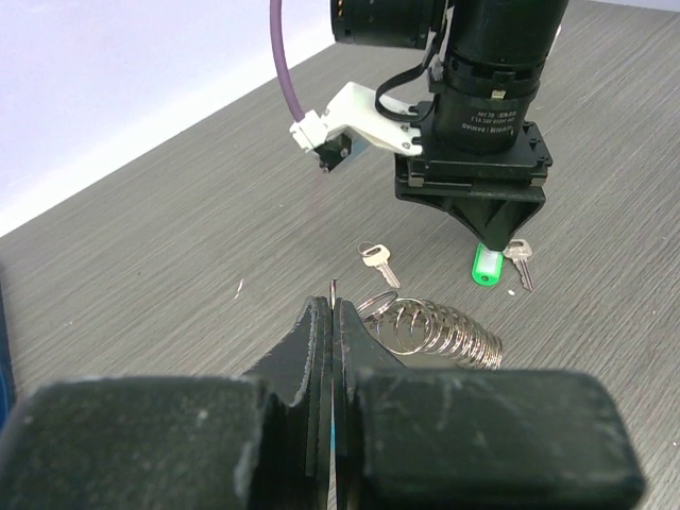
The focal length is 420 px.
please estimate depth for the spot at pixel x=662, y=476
Maybe 0.235 m.
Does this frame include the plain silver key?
yes
